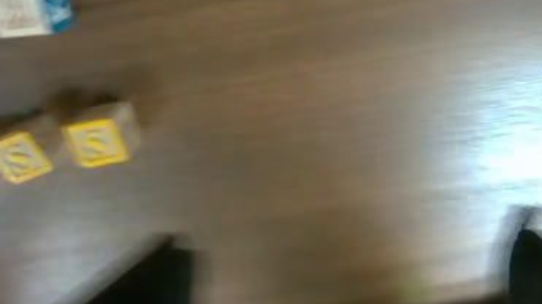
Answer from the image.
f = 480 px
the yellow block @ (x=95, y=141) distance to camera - 30 cm
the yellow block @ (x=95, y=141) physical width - 3 cm
